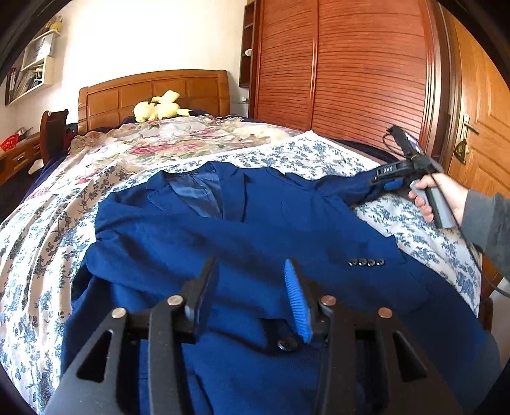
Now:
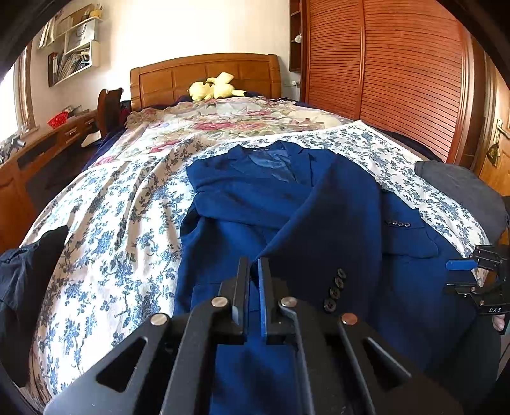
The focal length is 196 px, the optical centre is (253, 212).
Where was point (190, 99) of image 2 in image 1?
[134, 120]
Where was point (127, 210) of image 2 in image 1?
[34, 260]
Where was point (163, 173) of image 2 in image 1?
[77, 210]
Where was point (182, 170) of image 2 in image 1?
[97, 206]
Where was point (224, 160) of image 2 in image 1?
[140, 192]
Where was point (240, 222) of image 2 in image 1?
[129, 288]
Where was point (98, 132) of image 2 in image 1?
[41, 159]
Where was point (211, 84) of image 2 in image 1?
[156, 103]
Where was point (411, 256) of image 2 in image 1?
hidden
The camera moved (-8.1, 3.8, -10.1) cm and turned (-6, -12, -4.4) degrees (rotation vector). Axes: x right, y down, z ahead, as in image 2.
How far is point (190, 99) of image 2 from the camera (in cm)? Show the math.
Match in image 1: (134, 120)
Lens distortion: too large to triangulate
Estimated depth ~ 137.4 cm
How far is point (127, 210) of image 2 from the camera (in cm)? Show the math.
Match in image 1: (34, 260)
Lens distortion: too large to triangulate
Estimated depth ~ 34.8 cm
